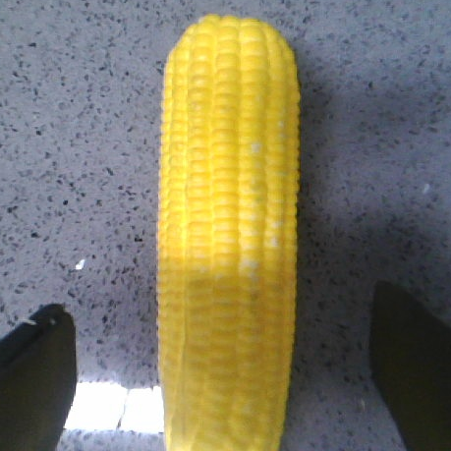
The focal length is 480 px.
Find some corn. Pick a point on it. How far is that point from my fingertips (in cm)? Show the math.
Where the fingertips would meet: pixel (229, 336), depth ≈ 11.7 cm
Corn: pixel (230, 126), depth ≈ 15.3 cm
Ahead = object depth − fingertip depth = 15.3 − 11.7 = 3.6 cm
Right of the fingertips ≈ 0.1 cm
Down from the fingertips ≈ -5.6 cm
Total distance = √(ahead² + right² + down²) = √(3.6² + 0.1² + (-5.6)²) = 6.7 cm
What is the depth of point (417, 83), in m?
0.207
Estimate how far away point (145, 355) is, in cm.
18.9
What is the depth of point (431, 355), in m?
0.089
